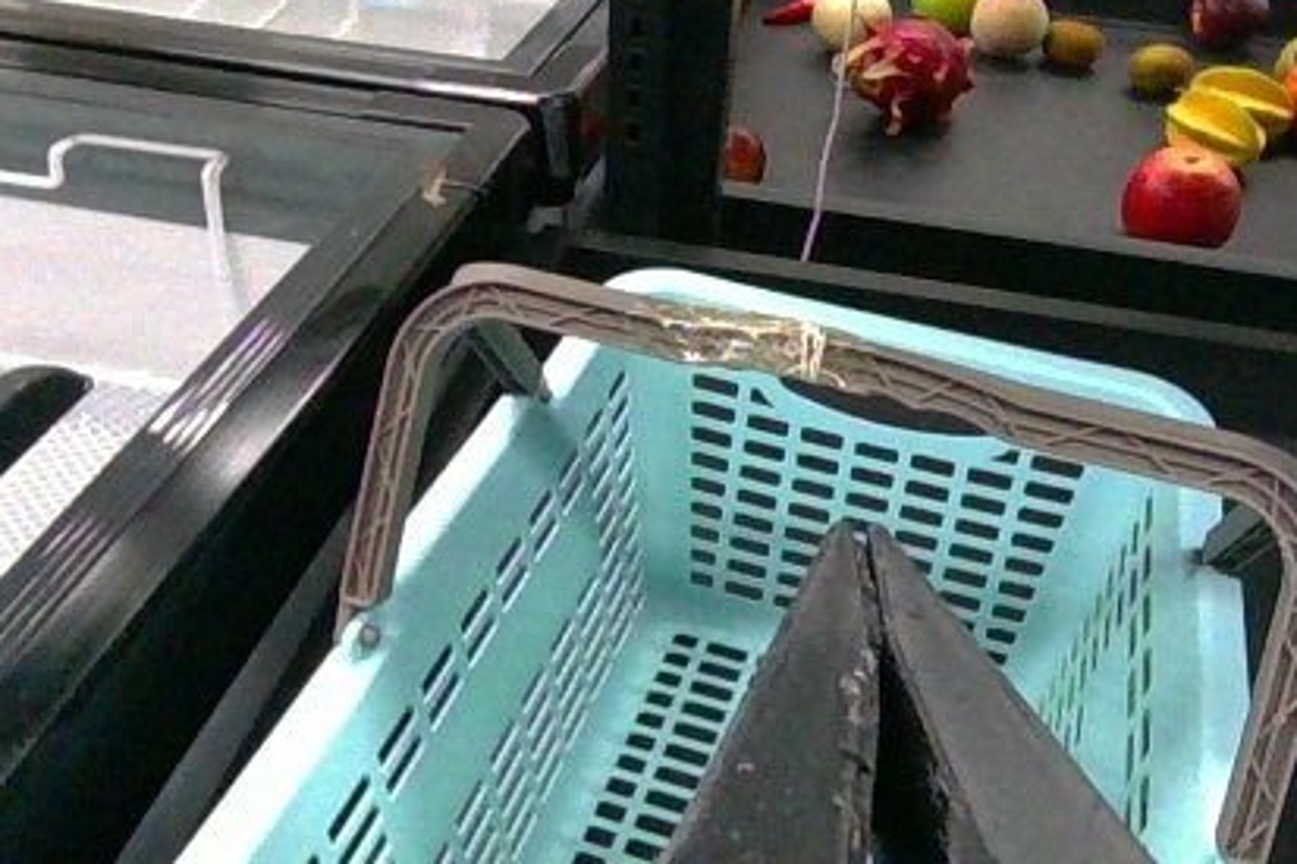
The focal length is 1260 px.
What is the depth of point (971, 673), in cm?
7.9
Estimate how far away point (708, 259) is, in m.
0.89
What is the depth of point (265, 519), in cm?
54.3
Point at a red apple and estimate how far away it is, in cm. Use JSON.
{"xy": [1182, 199], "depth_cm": 104.9}
